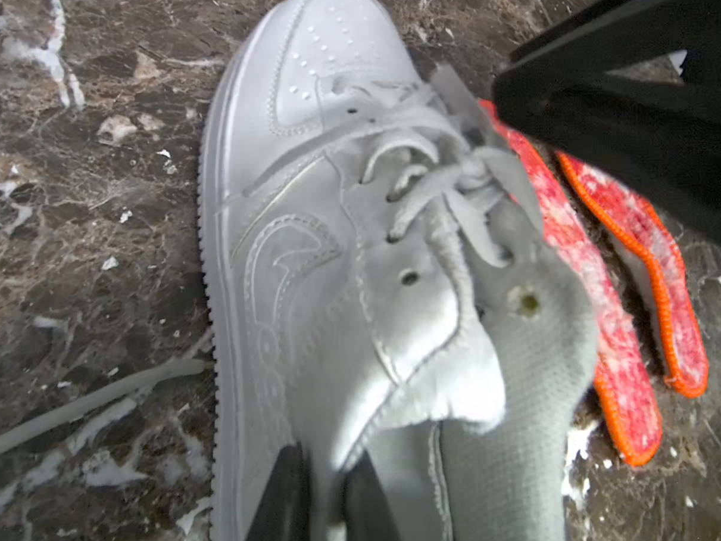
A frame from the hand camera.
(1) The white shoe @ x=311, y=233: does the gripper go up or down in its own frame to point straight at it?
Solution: up
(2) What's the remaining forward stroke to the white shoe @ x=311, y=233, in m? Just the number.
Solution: 0.043
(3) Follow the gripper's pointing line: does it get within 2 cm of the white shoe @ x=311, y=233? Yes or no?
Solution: No
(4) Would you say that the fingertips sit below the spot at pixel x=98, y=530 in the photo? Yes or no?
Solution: No
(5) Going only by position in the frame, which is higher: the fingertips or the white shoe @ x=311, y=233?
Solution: The white shoe @ x=311, y=233
